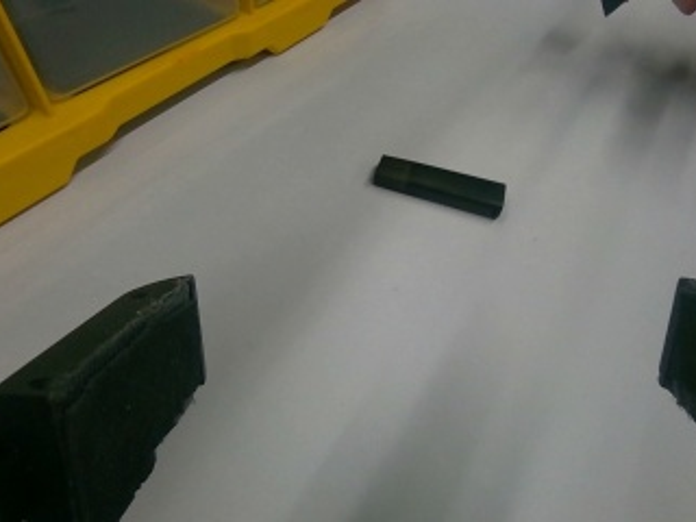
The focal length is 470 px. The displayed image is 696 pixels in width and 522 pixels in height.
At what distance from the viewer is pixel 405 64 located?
296mm

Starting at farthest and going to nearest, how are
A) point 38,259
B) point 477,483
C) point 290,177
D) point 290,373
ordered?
point 290,177, point 38,259, point 290,373, point 477,483

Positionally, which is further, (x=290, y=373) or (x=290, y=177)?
(x=290, y=177)

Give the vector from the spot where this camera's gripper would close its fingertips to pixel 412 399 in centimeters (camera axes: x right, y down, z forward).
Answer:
(0.2, 4.1, 4.8)

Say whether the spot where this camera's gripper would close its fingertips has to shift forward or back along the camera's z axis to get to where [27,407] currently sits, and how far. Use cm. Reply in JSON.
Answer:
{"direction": "back", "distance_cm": 5.5}

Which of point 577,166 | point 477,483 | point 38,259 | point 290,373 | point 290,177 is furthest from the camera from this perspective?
point 577,166

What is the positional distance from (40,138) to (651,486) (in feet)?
0.829

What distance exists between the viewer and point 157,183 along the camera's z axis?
21.5 centimetres

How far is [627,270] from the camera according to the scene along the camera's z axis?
0.200 meters

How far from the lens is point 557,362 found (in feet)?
0.558

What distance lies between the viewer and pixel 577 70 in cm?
30.8

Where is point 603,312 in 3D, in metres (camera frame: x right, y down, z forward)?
(0.105, 0.021, 0.185)

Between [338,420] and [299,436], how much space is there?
1.3 centimetres

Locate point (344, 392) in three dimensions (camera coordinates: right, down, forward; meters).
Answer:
(-0.001, 0.044, 0.159)

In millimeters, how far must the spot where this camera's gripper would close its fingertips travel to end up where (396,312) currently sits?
70

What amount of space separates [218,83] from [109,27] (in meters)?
0.067

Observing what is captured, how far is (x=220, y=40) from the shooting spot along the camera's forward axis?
0.247 meters

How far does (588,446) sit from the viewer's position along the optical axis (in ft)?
0.495

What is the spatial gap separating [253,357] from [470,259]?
9.8 cm

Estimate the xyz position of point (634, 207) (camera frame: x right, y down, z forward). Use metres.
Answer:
(0.145, -0.027, 0.226)

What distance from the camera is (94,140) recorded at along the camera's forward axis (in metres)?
0.210

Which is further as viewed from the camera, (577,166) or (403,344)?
(577,166)

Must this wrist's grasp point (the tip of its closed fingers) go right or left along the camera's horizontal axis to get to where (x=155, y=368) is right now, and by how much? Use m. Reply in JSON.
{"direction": "left", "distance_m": 0.050}

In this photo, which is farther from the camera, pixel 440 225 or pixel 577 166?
pixel 577 166

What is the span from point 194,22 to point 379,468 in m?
0.222

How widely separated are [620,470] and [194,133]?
9.04 inches

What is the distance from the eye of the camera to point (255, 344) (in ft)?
0.554
